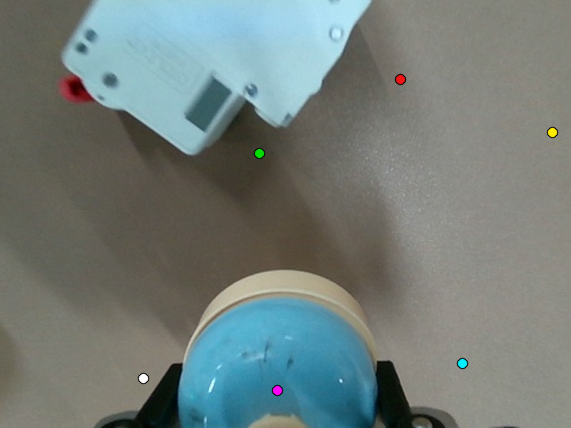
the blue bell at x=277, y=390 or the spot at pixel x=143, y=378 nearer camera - The blue bell at x=277, y=390
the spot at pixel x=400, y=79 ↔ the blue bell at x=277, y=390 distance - 0.110 m
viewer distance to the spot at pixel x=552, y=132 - 0.158 m
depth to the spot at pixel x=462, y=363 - 0.185 m
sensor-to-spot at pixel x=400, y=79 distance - 0.155 m
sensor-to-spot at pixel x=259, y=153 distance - 0.164 m
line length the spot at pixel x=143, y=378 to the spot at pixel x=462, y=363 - 0.137 m
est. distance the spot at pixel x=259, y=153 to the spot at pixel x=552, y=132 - 0.108 m
